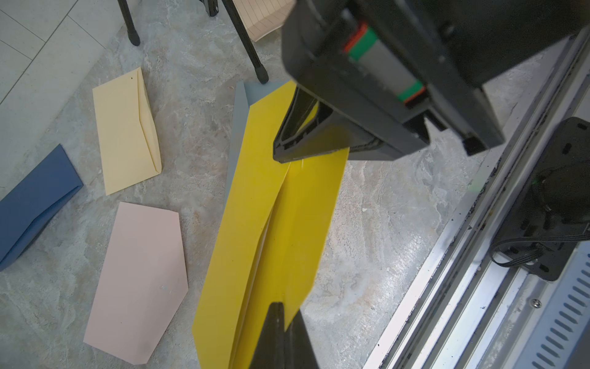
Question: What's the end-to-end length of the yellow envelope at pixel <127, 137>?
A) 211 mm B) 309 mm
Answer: A

